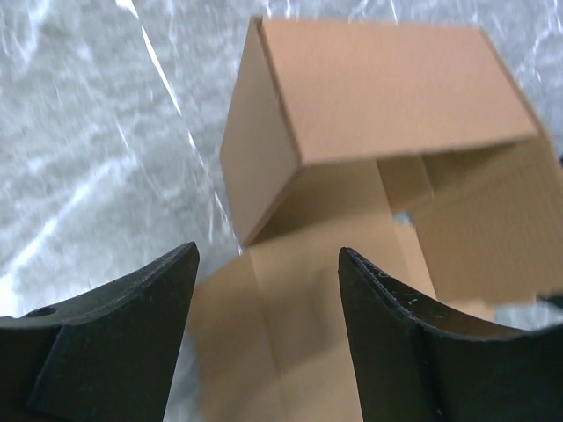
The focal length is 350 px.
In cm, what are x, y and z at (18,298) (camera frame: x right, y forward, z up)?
(-12.3, 16.0, -4.0)

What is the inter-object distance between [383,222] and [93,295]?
0.607ft

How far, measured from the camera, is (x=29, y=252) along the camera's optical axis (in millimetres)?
166

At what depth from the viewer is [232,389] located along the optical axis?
176mm

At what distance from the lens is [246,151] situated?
15.5cm

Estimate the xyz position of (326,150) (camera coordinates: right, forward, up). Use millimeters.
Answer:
(15, 110, 20)

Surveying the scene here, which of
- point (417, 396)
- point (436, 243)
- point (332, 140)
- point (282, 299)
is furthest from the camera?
point (436, 243)

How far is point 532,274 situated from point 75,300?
18.9cm

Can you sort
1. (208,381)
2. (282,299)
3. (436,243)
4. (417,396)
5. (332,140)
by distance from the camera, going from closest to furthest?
(417,396), (332,140), (208,381), (282,299), (436,243)

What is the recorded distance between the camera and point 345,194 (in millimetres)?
228

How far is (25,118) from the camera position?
7.18 inches

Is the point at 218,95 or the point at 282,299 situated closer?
the point at 282,299

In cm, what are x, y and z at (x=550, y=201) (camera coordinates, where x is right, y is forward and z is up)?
(11.9, 15.0, 0.5)

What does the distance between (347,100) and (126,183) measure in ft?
0.428

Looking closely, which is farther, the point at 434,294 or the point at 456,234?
the point at 434,294

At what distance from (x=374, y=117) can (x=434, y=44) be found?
0.053 m

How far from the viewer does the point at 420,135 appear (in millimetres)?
123

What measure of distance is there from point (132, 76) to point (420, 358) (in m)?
0.214

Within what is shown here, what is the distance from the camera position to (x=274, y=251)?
203mm

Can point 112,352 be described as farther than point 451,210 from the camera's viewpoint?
No

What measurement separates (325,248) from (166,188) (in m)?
0.100

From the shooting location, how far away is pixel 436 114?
128mm

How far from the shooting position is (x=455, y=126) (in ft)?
0.424
